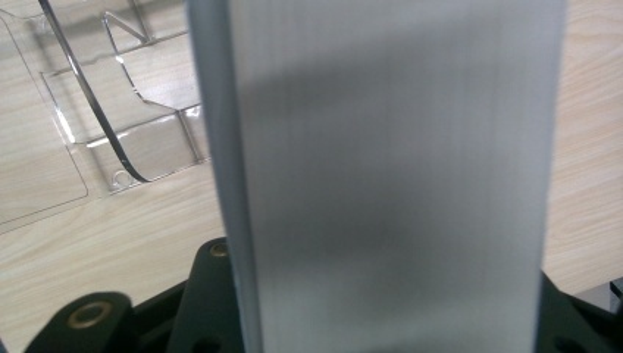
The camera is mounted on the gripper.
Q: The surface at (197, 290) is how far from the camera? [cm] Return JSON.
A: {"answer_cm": 7.0}
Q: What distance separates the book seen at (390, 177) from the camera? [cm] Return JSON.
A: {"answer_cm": 5.1}
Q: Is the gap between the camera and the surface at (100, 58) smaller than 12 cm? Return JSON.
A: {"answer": false}
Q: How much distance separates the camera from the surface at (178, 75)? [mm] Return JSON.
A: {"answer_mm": 255}
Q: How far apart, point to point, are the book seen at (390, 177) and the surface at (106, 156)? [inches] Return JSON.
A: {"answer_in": 10.7}
